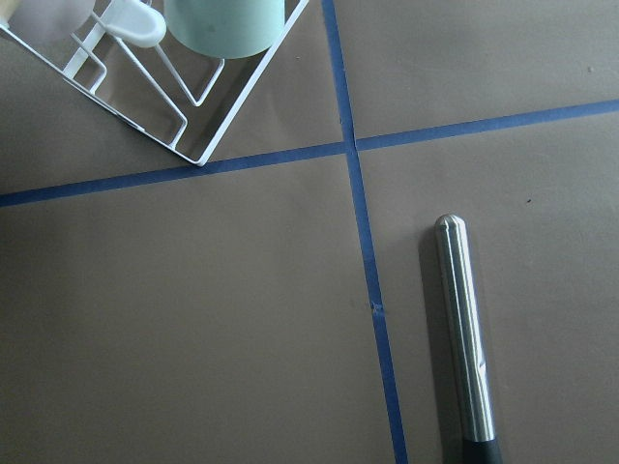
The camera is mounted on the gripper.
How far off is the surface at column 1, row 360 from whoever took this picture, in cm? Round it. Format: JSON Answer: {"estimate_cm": 36}
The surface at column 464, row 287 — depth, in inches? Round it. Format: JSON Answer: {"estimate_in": 14}
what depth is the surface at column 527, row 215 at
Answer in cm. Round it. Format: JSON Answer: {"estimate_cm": 36}
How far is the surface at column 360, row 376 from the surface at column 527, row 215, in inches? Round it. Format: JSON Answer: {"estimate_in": 7}
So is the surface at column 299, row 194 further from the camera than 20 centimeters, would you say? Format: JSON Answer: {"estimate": true}
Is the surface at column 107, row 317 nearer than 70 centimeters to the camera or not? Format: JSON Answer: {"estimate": true}
